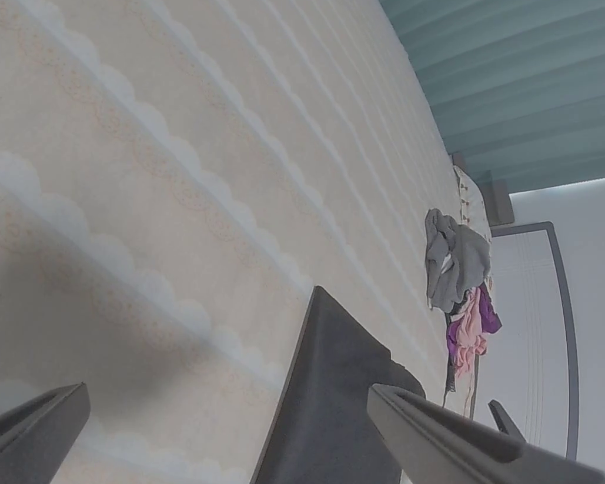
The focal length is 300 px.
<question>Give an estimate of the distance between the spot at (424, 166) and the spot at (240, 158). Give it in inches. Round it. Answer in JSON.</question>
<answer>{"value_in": 27}</answer>
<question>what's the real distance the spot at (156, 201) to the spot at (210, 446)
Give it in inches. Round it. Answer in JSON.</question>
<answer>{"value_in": 6}</answer>
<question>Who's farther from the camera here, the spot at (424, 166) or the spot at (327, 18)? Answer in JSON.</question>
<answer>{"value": "spot at (424, 166)"}</answer>
